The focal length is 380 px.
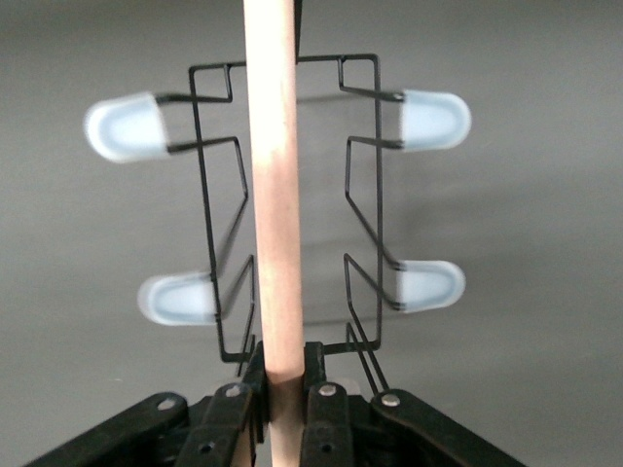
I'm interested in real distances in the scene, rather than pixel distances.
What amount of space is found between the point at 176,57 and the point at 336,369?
37.0cm

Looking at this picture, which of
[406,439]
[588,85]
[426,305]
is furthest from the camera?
[588,85]

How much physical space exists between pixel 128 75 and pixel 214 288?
12.65 inches

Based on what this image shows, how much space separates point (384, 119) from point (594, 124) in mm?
198

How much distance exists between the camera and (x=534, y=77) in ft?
1.147

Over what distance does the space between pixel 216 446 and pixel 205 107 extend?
13.76 inches

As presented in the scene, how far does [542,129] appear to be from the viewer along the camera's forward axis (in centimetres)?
36.0

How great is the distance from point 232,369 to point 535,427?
360 mm

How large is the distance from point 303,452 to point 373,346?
34.8cm

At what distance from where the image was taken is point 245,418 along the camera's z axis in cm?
10.5

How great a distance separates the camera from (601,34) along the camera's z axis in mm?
339

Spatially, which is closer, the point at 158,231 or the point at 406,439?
the point at 406,439

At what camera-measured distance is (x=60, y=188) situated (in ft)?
1.325

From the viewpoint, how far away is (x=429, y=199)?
0.382 metres

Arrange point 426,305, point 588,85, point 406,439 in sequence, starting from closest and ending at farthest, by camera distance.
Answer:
point 406,439 → point 426,305 → point 588,85

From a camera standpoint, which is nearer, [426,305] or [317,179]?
[426,305]

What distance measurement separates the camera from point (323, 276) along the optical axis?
408 mm

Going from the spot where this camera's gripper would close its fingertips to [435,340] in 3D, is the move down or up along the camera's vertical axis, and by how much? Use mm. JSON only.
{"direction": "down", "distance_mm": 51}

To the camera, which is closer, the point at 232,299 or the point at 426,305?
the point at 426,305

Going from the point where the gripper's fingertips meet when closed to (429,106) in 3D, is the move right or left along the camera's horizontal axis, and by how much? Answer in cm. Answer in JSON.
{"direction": "right", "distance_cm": 4.9}

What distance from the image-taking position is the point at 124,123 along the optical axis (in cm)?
11.9

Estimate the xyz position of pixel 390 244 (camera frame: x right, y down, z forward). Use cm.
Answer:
(8.0, 0.7, 39.5)

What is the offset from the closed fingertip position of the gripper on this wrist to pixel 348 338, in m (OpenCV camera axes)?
(0.046, 0.046, 0.243)

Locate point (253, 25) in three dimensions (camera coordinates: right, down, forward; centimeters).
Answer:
(-1.7, -6.0, 10.6)

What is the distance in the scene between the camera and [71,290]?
16.99 inches

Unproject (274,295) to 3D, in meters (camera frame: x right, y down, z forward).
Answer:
(-0.013, 0.019, 0.123)

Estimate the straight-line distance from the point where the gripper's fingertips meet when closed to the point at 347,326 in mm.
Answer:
258
